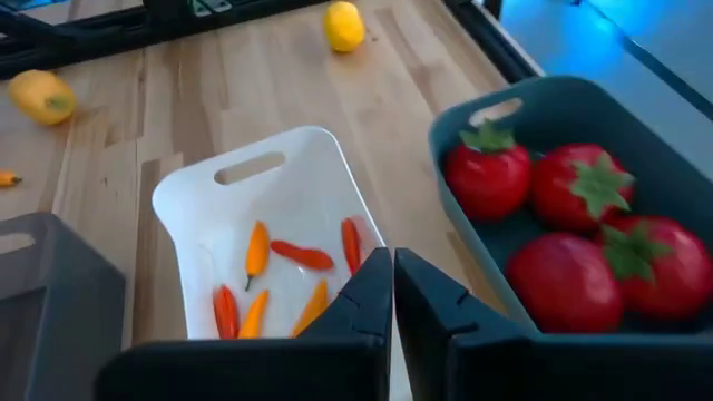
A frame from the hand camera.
Comparing the spot at (498, 138) and the spot at (158, 97), the more distant object is the spot at (158, 97).
Comparing the spot at (502, 226) and the spot at (144, 74), the more distant object is the spot at (144, 74).
Comparing the spot at (42, 41) and the spot at (262, 154), the more distant object is the spot at (42, 41).
The camera depth at the spot at (648, 82) is 161.4 cm.
In the real scene, the spot at (42, 41) and the spot at (502, 226) are separated by 59.5 cm, point to point.
